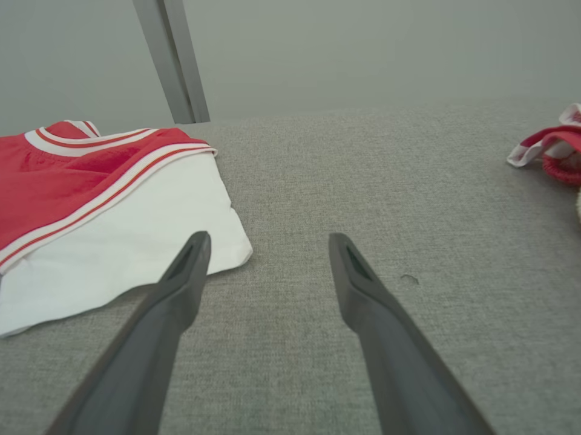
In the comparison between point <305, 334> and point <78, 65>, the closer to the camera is point <305, 334>.
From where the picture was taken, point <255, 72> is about 54.7 centimeters away.
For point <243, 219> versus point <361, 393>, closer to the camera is point <361, 393>.
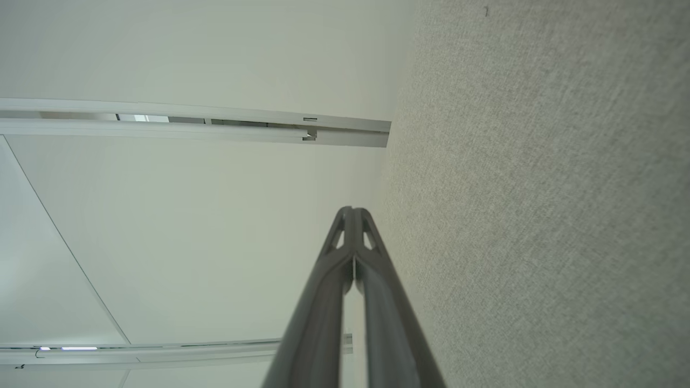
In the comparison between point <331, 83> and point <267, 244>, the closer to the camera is point <331, 83>.
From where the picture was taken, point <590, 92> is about 12.0 centimeters away.
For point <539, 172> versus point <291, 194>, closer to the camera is point <539, 172>.
